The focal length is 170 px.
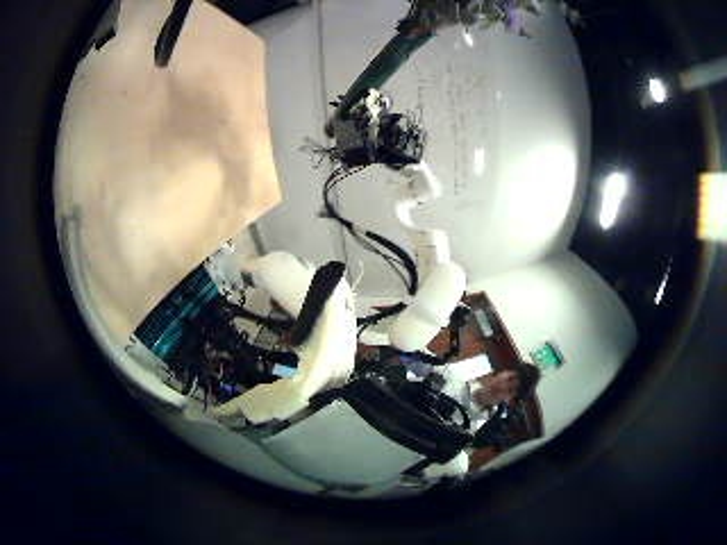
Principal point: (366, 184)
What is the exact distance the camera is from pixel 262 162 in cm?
64.2

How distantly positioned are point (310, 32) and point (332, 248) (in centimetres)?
170.1

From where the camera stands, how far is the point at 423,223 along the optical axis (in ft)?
4.04

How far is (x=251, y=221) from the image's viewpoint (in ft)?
1.78

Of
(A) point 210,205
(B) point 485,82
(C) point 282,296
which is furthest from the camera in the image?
(B) point 485,82

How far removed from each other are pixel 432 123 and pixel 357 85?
35.71 inches

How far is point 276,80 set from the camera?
1041mm

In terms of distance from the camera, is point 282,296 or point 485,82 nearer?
point 282,296

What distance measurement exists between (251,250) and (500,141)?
7.309ft

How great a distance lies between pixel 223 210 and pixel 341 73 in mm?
1050

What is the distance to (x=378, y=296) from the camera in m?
1.48

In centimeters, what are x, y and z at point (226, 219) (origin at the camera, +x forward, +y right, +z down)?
(42.6, -42.7, 10.7)

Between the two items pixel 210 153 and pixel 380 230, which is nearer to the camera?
pixel 210 153

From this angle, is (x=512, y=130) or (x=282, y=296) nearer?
(x=282, y=296)

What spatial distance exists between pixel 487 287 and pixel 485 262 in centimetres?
27.5

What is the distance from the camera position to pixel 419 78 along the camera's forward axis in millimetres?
974

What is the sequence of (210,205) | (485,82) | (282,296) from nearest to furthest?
(282,296) < (210,205) < (485,82)

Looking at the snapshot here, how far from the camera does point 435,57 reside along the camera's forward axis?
36.37 inches

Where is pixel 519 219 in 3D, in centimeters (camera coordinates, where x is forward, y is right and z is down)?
(115.4, 132.9, 30.5)

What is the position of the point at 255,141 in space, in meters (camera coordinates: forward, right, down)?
(0.597, -0.437, -0.167)

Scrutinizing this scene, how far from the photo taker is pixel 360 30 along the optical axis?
0.94m

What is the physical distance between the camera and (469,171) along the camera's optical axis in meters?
1.10

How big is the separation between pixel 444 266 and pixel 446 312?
92 mm
